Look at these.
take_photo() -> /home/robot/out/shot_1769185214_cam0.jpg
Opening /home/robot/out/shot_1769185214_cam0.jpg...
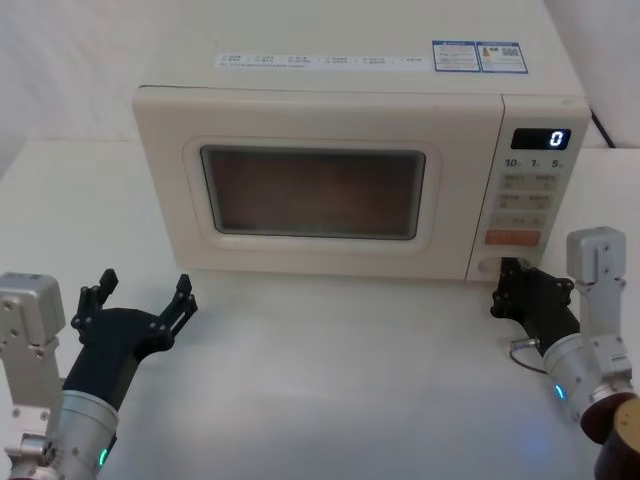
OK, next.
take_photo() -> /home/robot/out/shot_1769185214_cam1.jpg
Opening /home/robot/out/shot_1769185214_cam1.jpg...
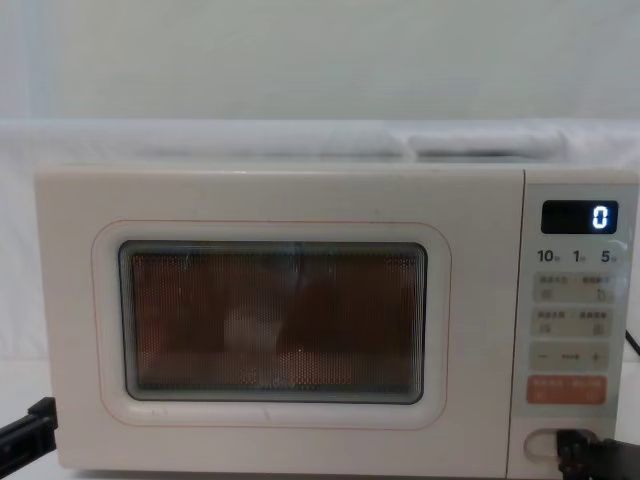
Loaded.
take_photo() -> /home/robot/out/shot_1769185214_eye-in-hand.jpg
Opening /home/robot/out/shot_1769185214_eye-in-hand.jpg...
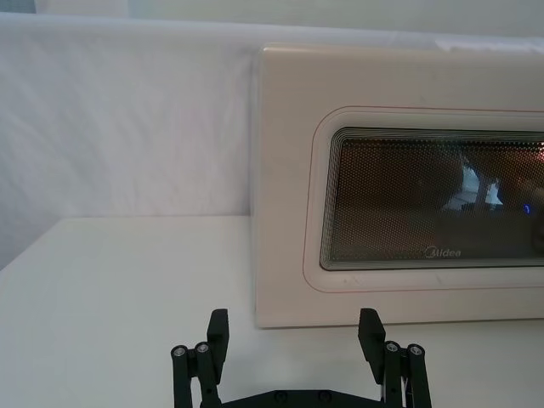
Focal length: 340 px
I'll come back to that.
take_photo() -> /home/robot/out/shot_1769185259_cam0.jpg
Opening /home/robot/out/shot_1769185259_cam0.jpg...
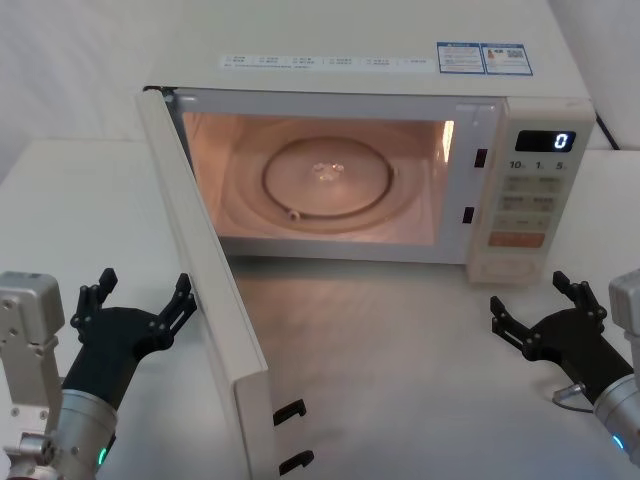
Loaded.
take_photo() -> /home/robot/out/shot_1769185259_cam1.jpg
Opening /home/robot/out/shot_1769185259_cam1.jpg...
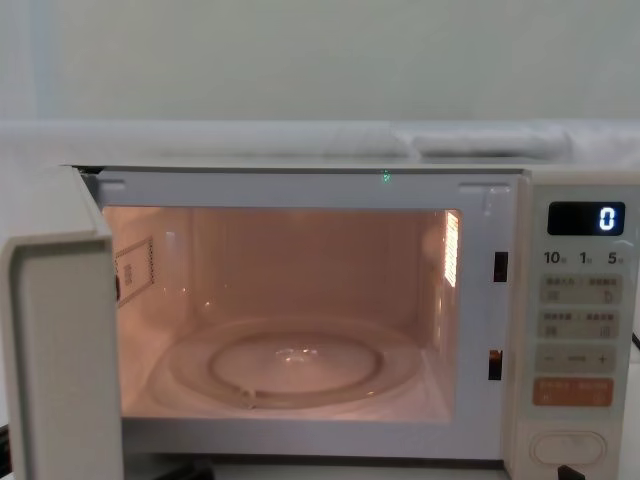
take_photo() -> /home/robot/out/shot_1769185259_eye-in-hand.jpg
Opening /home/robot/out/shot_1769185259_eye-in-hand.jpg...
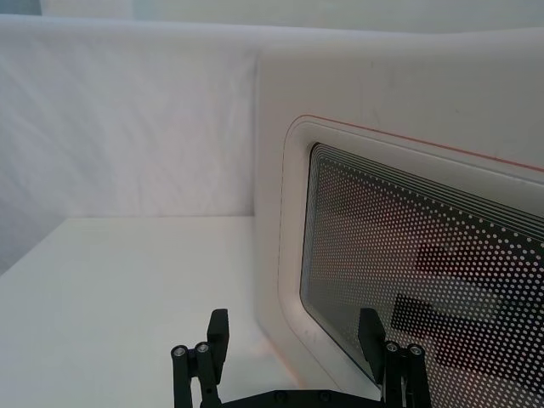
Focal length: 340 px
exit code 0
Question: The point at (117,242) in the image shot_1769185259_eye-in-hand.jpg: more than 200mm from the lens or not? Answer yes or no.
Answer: yes

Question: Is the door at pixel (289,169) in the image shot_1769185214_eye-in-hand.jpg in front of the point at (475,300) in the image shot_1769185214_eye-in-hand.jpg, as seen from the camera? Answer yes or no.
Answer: yes

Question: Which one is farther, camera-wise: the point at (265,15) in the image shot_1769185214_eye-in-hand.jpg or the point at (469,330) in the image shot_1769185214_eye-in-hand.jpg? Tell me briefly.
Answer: I'd go with the point at (265,15) in the image shot_1769185214_eye-in-hand.jpg.

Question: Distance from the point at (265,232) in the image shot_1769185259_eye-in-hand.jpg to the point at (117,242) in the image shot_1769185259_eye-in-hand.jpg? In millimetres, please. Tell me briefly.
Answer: It comes to 299mm.

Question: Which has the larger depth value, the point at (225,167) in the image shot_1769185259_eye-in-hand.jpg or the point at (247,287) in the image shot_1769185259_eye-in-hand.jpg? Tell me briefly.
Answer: The point at (225,167) in the image shot_1769185259_eye-in-hand.jpg is further.

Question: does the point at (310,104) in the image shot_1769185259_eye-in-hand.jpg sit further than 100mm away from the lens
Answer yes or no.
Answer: yes

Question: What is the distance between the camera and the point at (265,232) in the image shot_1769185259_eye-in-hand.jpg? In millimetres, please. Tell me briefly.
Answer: I'd estimate 280mm.

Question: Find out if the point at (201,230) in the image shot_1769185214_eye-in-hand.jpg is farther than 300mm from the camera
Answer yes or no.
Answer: yes

